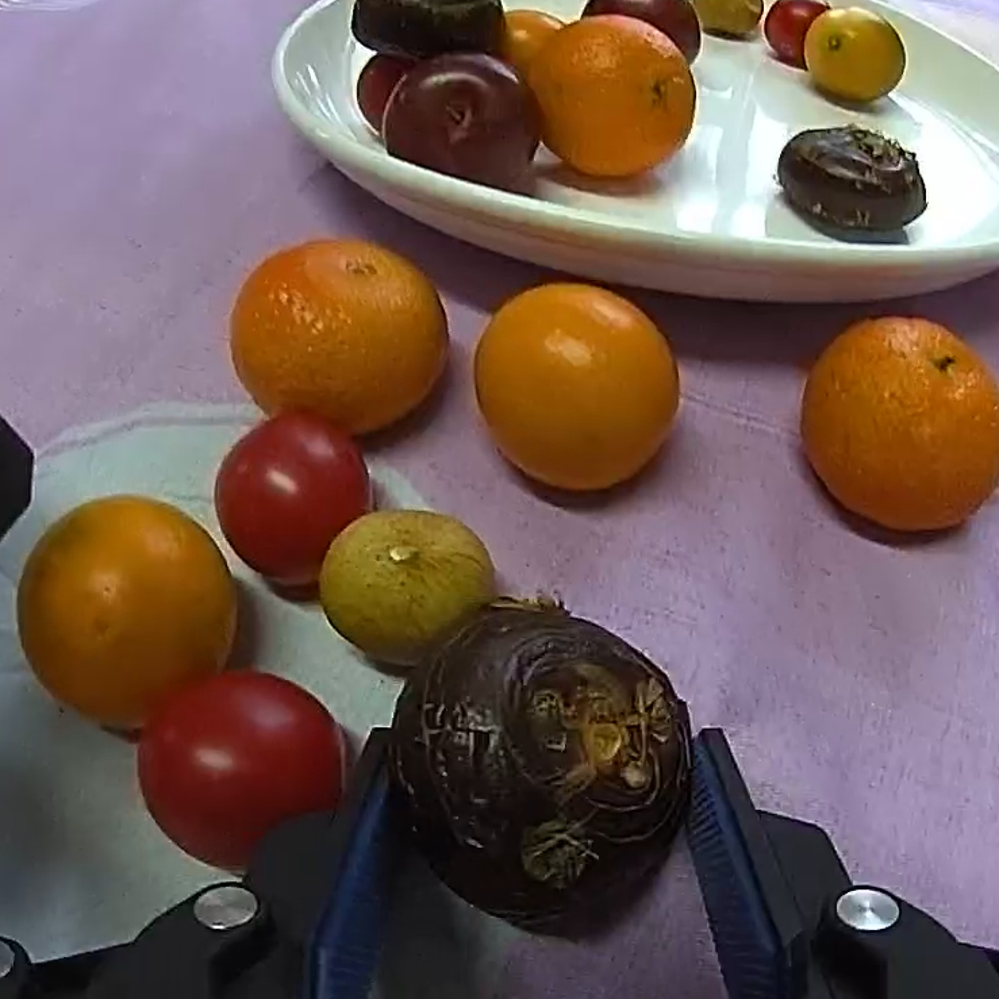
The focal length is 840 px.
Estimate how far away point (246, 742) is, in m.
0.104
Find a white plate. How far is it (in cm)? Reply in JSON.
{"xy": [721, 203], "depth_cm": 21.3}
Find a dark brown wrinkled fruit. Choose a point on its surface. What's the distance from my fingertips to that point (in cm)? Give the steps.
Where the fingertips would meet: pixel (556, 770), depth ≈ 12.9 cm
Dark brown wrinkled fruit: pixel (541, 740), depth ≈ 10.3 cm
Forward = object depth − fingertip depth = 10.3 − 12.9 = -2.6 cm
Right of the fingertips ≈ -0.2 cm
Down from the fingertips ≈ -1.1 cm
Straight-line distance = √(forward² + right² + down²) = √((-2.6)² + (-0.2)² + (-1.1)²) = 2.8 cm
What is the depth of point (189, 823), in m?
0.103
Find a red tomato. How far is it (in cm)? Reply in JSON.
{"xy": [241, 752], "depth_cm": 10.3}
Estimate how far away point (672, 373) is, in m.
0.148
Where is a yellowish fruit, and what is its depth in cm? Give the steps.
Position in the image: (406, 580)
Edge pixels: (336, 631), (463, 525)
Apparent size = √((463 − 336)² + (631 − 525)²) = 165 px
True size ≈ 2.6 cm
Distance from the camera = focal length × true size ÷ apparent size = 840 × 2.6 ÷ 165 = 13.2 cm
